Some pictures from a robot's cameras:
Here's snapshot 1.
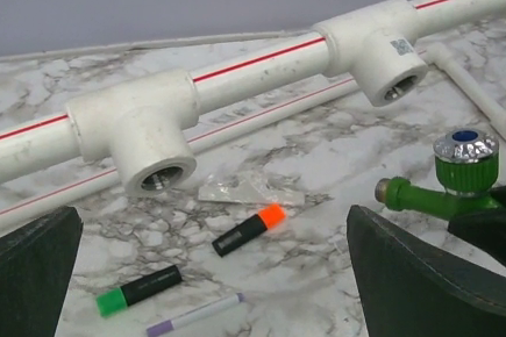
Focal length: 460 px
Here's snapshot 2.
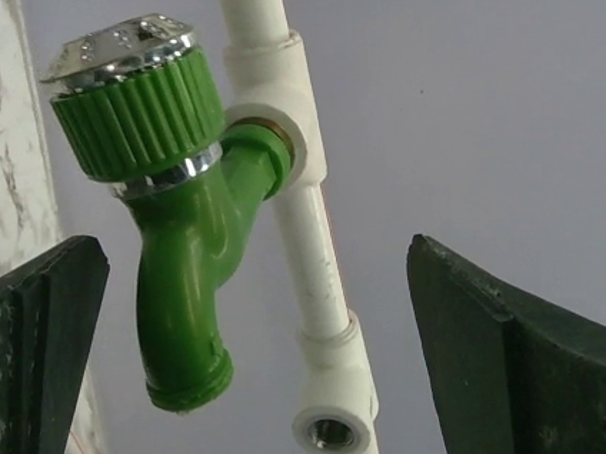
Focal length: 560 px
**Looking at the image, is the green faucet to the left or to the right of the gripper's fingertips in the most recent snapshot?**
left

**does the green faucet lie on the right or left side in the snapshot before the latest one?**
right

